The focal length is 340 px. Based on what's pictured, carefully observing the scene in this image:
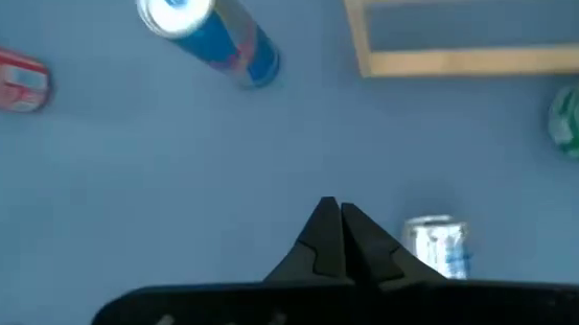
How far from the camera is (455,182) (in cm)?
27.9

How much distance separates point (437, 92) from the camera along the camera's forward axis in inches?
11.25

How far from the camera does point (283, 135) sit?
319mm

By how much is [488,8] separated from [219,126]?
263 millimetres

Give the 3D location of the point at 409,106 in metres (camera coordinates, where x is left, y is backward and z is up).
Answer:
(-0.106, -0.291, 0.050)

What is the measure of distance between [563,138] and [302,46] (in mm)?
228

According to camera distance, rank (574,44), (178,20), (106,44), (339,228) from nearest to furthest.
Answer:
(339,228)
(178,20)
(574,44)
(106,44)

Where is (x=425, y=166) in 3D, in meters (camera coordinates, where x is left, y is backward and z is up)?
(-0.118, -0.286, -0.004)

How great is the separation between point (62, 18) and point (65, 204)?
0.678 ft

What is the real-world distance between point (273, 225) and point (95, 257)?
19.0 centimetres

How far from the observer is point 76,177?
1.209 ft

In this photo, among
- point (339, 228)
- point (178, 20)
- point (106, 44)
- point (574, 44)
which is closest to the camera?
point (339, 228)

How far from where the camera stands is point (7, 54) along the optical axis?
339 millimetres

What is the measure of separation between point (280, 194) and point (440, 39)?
198mm

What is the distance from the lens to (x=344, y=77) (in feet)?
1.005

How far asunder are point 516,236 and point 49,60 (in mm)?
502

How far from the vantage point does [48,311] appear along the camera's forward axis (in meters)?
0.359

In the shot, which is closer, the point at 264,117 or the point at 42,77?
the point at 264,117

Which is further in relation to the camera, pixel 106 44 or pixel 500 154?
pixel 106 44

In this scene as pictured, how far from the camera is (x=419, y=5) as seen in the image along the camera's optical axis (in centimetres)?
29.1

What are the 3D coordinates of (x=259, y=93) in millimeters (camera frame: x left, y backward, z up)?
(28, -327, 66)

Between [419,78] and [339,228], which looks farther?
[419,78]

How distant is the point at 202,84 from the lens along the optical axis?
1.122ft
